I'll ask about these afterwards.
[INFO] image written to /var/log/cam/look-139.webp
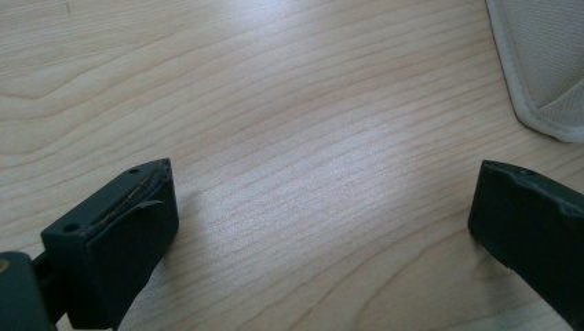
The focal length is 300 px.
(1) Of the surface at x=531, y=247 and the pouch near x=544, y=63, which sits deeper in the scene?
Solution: the pouch near x=544, y=63
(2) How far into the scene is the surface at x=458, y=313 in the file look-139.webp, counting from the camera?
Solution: 8.5cm
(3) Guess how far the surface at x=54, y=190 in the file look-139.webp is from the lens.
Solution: 10.1cm
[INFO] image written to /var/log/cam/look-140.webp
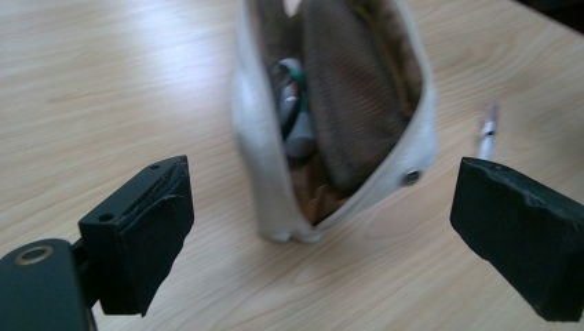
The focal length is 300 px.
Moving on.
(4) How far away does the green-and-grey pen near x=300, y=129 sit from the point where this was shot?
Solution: 21.1cm
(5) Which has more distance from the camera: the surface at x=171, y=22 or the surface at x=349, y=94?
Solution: the surface at x=171, y=22
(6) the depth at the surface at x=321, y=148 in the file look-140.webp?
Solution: 17.7cm
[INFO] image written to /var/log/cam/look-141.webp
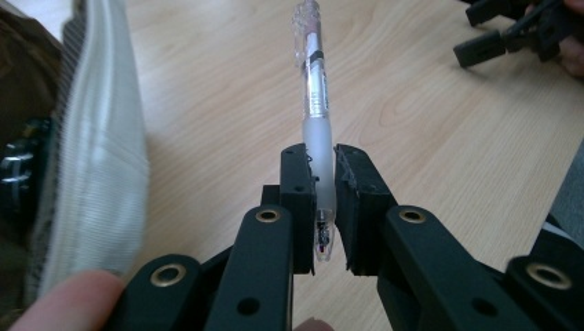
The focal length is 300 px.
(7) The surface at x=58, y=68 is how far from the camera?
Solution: 23.5cm
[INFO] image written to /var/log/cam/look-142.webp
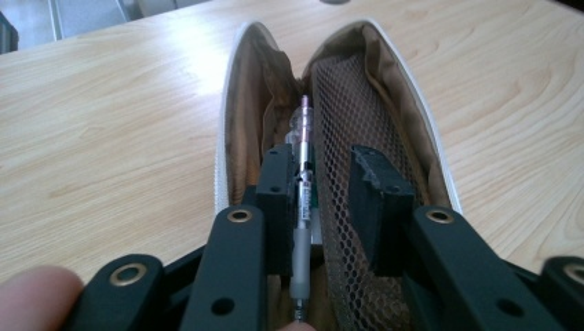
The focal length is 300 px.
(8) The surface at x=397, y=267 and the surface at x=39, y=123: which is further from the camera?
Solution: the surface at x=39, y=123
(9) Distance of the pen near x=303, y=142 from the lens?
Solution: 19.4cm
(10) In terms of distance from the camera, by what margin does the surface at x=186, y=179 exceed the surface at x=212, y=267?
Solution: 18.4cm
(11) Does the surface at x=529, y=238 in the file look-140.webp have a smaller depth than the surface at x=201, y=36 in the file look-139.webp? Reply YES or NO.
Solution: YES
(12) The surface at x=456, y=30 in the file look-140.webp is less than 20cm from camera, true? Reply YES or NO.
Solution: NO
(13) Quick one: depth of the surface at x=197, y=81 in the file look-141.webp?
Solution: 27.6cm
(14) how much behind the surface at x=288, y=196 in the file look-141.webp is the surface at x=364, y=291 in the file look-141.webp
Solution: 8.8cm
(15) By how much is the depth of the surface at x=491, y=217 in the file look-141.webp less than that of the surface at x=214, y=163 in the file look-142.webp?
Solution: 5.2cm
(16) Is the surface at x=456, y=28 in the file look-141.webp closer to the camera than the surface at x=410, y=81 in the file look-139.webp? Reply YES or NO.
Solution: NO
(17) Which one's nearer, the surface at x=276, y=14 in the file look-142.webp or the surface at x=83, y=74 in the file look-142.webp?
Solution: the surface at x=83, y=74 in the file look-142.webp
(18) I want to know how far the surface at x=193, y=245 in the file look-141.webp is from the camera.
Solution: 18.2cm
